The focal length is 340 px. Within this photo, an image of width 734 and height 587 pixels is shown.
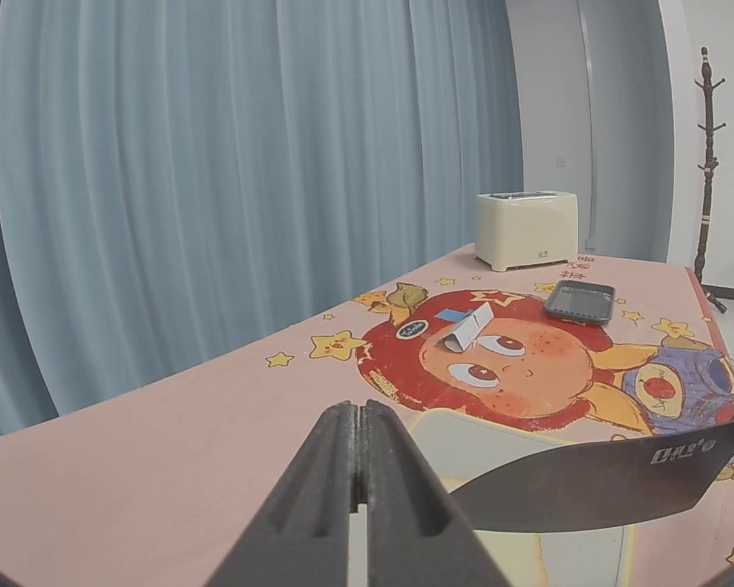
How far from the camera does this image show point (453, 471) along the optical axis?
260 millimetres

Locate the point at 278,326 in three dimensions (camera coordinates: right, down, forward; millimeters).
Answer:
(-293, 117, 1118)

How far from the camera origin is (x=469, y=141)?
186.4cm

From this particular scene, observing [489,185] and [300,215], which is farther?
[489,185]

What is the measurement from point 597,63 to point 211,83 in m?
2.78

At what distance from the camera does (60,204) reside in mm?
569

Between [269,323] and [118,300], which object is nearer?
[118,300]

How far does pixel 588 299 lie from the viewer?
51.4 centimetres

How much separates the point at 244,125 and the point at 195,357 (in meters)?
0.69

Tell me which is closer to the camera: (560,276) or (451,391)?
(451,391)

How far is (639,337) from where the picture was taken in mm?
404

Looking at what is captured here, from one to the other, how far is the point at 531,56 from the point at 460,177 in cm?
157.5

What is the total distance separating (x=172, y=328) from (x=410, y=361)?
73.3 centimetres

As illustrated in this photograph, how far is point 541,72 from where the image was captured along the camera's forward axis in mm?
2226

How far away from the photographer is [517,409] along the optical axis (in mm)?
323

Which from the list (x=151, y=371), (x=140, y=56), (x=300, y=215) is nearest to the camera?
(x=140, y=56)

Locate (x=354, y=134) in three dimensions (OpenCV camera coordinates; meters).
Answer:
(-0.046, -0.610, 1.203)

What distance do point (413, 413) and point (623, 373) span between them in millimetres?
253

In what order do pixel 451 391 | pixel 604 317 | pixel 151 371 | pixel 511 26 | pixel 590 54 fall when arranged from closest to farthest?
1. pixel 451 391
2. pixel 604 317
3. pixel 151 371
4. pixel 590 54
5. pixel 511 26

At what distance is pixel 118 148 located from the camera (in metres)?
0.66

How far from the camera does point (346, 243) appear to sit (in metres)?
1.27

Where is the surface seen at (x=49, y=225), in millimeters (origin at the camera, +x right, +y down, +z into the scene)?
(-712, -123, 557)

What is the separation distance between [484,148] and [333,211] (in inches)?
54.47
